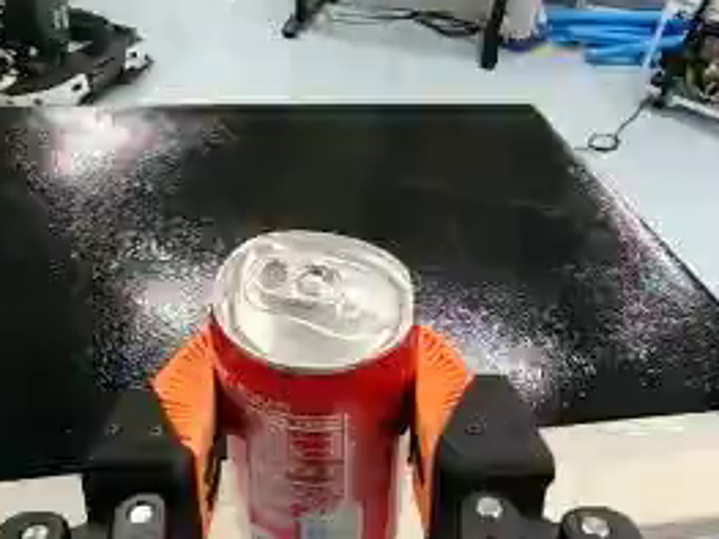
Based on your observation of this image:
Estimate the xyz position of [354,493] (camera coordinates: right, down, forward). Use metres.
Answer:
(-0.002, 0.062, 0.184)

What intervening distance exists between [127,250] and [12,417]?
122mm

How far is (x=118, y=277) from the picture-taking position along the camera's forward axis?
1.148 feet

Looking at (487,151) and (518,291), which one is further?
(487,151)

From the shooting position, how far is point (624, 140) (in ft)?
8.06

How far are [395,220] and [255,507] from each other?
0.861 ft

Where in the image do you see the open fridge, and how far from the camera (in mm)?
(20, 354), 302 mm

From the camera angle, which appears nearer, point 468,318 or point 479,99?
point 468,318

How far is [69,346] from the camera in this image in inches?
12.13

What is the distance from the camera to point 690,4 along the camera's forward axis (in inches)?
97.68

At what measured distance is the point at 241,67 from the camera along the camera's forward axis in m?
2.58

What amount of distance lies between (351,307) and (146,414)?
5.5 centimetres

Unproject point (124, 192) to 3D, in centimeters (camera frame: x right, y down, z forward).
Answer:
(-15.2, -5.0, 41.0)

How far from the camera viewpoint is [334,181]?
17.86 inches

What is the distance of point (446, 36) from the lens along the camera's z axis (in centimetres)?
311.7

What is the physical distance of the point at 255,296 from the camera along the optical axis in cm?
16.6

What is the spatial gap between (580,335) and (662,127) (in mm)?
2534

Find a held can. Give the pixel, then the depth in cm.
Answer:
(315, 447), 16.9 cm

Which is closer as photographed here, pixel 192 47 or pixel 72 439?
pixel 72 439
